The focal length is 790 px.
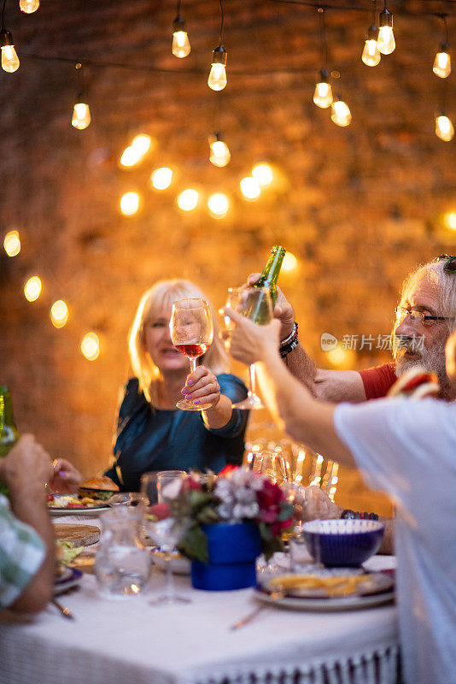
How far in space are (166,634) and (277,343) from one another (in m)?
0.53

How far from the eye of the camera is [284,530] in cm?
141

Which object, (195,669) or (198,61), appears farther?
(198,61)

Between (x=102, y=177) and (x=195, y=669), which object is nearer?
(x=195, y=669)

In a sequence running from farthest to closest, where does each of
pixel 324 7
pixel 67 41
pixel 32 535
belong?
pixel 67 41, pixel 324 7, pixel 32 535

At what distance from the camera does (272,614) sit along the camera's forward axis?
4.07 feet

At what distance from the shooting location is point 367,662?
3.97 feet

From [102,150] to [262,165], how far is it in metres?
1.05

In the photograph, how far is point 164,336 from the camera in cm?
282

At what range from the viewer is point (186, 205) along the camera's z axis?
4.40 meters

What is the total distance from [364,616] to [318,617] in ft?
0.24

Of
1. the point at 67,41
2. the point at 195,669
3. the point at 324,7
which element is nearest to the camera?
the point at 195,669

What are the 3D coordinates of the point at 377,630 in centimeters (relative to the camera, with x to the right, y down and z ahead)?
(23, 44, 121)

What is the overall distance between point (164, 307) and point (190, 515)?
5.07ft

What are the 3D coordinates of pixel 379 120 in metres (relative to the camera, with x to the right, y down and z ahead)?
(0.77, -1.12, 3.98)

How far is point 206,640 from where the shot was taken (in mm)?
1128

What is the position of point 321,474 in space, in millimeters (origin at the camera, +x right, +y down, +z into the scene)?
(451, 637, 3795)

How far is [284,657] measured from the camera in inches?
43.7

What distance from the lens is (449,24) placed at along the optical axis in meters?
3.84

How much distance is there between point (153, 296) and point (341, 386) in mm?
773

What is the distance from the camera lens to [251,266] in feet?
14.0

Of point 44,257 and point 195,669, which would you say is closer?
point 195,669

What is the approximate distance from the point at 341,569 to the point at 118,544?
0.41 metres
